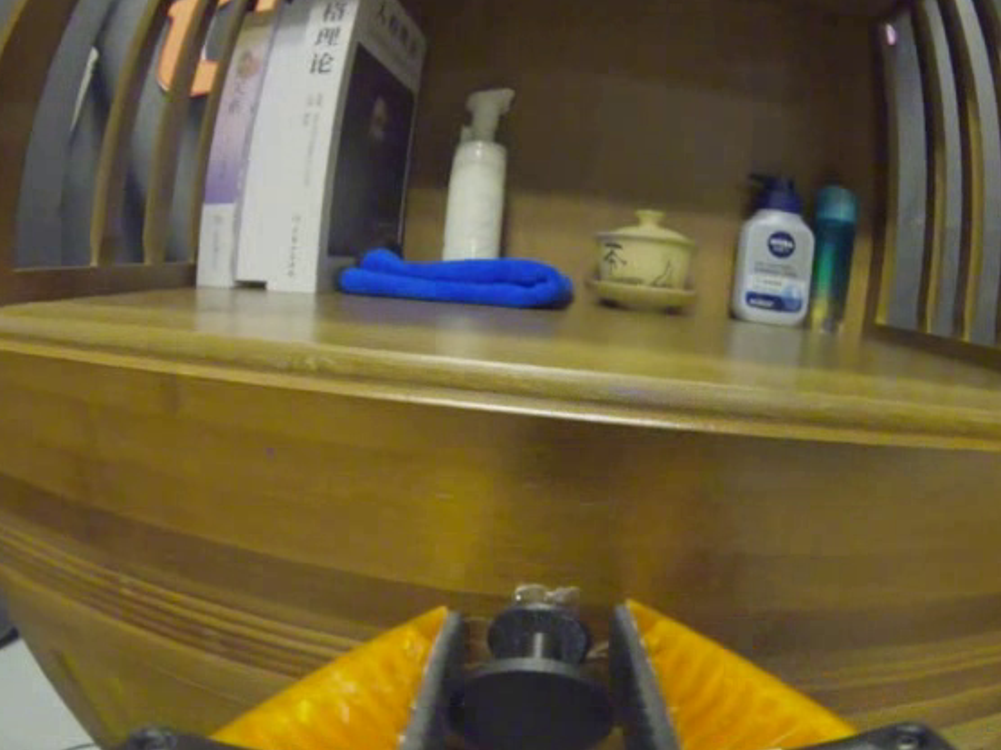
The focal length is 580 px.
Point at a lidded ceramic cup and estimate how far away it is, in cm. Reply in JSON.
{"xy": [645, 258], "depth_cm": 39.5}
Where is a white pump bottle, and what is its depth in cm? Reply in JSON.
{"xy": [476, 178], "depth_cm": 42.3}
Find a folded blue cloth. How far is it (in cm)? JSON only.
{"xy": [456, 281], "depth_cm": 34.0}
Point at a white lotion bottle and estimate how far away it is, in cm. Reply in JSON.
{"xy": [773, 256], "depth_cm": 42.5}
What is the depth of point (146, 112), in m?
0.782
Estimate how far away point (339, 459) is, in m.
0.132
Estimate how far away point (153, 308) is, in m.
0.207
